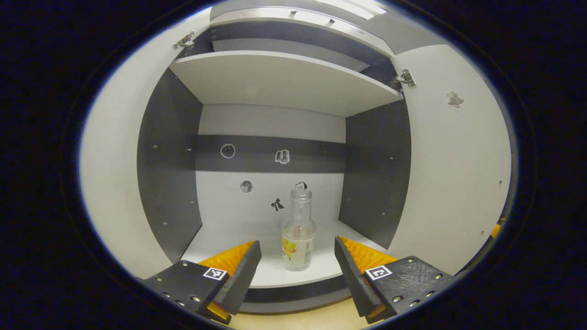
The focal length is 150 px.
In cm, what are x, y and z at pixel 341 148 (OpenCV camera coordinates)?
(16.9, -7.6, 49.6)

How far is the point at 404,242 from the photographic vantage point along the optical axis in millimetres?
221

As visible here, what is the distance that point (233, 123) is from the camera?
15.88 inches

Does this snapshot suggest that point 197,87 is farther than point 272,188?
No

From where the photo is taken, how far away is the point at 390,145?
313 millimetres

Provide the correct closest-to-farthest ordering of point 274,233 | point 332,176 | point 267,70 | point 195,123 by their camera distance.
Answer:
1. point 267,70
2. point 195,123
3. point 274,233
4. point 332,176

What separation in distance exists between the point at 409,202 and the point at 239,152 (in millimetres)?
472

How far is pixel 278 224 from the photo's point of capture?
1.506 ft

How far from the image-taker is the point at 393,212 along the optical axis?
28.4 centimetres

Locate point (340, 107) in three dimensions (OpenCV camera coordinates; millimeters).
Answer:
(147, -214, 409)

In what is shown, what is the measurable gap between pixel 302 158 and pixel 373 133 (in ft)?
0.771

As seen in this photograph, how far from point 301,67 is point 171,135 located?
303 millimetres

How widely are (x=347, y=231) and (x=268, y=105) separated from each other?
53.6 centimetres

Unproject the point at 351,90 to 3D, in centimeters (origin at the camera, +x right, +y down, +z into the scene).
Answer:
(13.9, -20.8, 28.5)

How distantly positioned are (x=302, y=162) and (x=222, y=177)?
25.6 centimetres

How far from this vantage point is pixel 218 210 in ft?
1.342

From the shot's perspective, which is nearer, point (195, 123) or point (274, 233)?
point (195, 123)

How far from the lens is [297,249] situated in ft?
0.771

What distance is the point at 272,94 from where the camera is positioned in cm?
34.0

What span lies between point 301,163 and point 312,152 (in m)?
0.055

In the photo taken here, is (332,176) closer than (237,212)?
No

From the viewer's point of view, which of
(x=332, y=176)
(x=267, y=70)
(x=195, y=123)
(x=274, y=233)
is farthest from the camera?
(x=332, y=176)

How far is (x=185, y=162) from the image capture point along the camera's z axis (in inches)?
12.15
